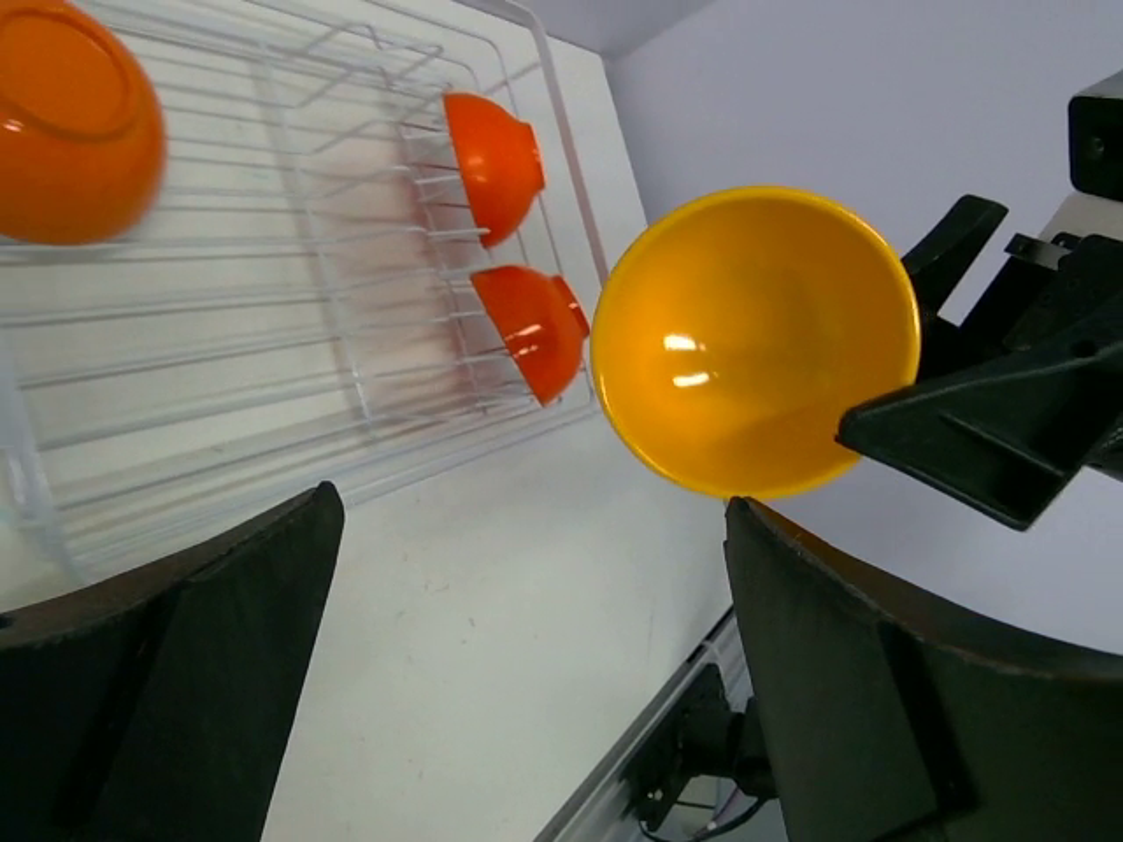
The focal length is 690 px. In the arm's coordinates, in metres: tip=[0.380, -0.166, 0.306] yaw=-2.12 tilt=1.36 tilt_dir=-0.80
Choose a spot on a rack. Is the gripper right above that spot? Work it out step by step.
Rack: pixel (286, 332)
Going straight down, the gripper lands at: (74, 594)
Offset right in the image ≈ 0.077 m
Offset up in the image ≈ 0.171 m
Image right, in the arm's axes = (cos(yaw), sin(yaw)) = (cos(-2.12), sin(-2.12)) = (-0.522, -0.853)
Image up, in the arm's axes = (-sin(yaw), cos(yaw)) = (0.853, -0.522)
Move = offset right × image right + offset up × image up = 0.077 × (-0.522, -0.853) + 0.171 × (0.853, -0.522) = (0.106, -0.155) m
Target = tip + move = (0.380, -0.166) + (0.106, -0.155) = (0.486, -0.321) m
Length of the move = √(0.106² + (-0.155)²) = 0.188 m
Lined up (within 0.02 m)? 0.188 ≥ 0.02, so no
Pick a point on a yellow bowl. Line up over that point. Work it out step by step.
Yellow bowl: pixel (758, 314)
Going straight down, the gripper lands at: (74, 594)
Offset right in the image ≈ 0.112 m
Offset up in the image ≈ 0.094 m
Image right, in the arm's axes = (cos(yaw), sin(yaw)) = (cos(-2.12), sin(-2.12)) = (-0.522, -0.853)
Image up, in the arm's axes = (-sin(yaw), cos(yaw)) = (0.853, -0.522)
Move = offset right × image right + offset up × image up = 0.112 × (-0.522, -0.853) + 0.094 × (0.853, -0.522) = (0.022, -0.145) m
Target = tip + move = (0.380, -0.166) + (0.022, -0.145) = (0.402, -0.311) m
Length of the move = √(0.022² + (-0.145)²) = 0.147 m
Already lined up (within 0.02 m)? 0.147 ≥ 0.02, so no
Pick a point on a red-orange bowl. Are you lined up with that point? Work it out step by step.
Red-orange bowl: pixel (536, 314)
Going straight down, the gripper lands at: (74, 594)
Offset right in the image ≈ 0.200 m
Offset up in the image ≈ 0.203 m
Image right, in the arm's axes = (cos(yaw), sin(yaw)) = (cos(-2.12), sin(-2.12)) = (-0.522, -0.853)
Image up, in the arm's axes = (-sin(yaw), cos(yaw)) = (0.853, -0.522)
Move = offset right × image right + offset up × image up = 0.200 × (-0.522, -0.853) + 0.203 × (0.853, -0.522) = (0.069, -0.277) m
Target = tip + move = (0.380, -0.166) + (0.069, -0.277) = (0.449, -0.443) m
Length of the move = √(0.069² + (-0.277)²) = 0.285 m
Lined up (within 0.02 m)? 0.285 ≥ 0.02, so no
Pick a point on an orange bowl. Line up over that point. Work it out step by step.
Orange bowl: pixel (493, 144)
Going straight down, the gripper lands at: (74, 594)
Offset right in the image ≈ 0.143 m
Offset up in the image ≈ 0.308 m
Image right, in the arm's axes = (cos(yaw), sin(yaw)) = (cos(-2.12), sin(-2.12)) = (-0.522, -0.853)
Image up, in the arm's axes = (-sin(yaw), cos(yaw)) = (0.853, -0.522)
Move = offset right × image right + offset up × image up = 0.143 × (-0.522, -0.853) + 0.308 × (0.853, -0.522) = (0.188, -0.283) m
Target = tip + move = (0.380, -0.166) + (0.188, -0.283) = (0.568, -0.449) m
Length of the move = √(0.188² + (-0.283)²) = 0.340 m
Already lined up (within 0.02 m)? 0.340 ≥ 0.02, so no
